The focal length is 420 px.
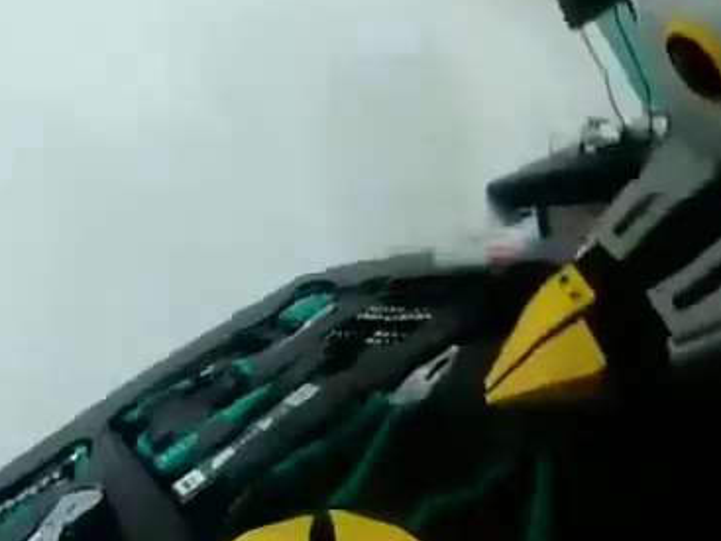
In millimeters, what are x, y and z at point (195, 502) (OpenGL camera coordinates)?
(-78, -107, -162)

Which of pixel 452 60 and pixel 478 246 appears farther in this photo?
pixel 452 60

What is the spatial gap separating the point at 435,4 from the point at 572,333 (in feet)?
4.560

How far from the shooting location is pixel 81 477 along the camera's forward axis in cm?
21.4

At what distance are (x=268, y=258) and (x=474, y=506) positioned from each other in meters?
0.676

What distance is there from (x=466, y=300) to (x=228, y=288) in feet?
1.660

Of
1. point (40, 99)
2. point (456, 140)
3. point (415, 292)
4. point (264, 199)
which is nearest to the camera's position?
point (415, 292)

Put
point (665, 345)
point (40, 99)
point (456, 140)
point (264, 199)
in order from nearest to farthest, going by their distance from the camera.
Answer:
1. point (665, 345)
2. point (40, 99)
3. point (264, 199)
4. point (456, 140)

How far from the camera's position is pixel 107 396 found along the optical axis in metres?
0.510

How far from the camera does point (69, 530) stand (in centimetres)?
15.4

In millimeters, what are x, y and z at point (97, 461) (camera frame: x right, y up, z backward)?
(-190, -131, -232)

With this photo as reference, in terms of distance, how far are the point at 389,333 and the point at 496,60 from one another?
1.410 metres

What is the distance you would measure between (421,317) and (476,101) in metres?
1.142

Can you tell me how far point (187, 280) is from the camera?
648 millimetres

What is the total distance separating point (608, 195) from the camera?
0.933 meters

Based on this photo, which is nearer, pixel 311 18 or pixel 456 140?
pixel 311 18

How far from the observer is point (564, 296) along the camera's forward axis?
0.453 feet

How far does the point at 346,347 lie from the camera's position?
0.286 meters

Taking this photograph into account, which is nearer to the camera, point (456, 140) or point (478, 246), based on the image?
point (478, 246)

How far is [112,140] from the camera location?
1.890 ft

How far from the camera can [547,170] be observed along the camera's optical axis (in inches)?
43.12

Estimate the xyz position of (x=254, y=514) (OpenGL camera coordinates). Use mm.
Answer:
(-43, -97, -143)

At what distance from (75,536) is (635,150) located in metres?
1.252
